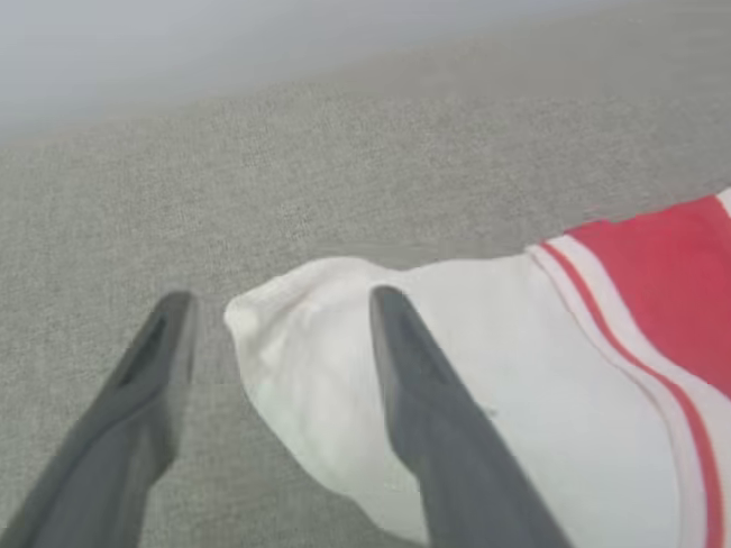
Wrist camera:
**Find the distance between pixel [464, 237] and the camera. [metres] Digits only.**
0.230

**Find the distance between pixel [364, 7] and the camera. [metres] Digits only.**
0.462

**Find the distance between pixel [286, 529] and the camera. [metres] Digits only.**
0.169

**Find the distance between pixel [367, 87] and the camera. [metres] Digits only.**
0.301

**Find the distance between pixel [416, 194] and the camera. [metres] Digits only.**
0.246

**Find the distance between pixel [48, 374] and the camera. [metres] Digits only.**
0.201

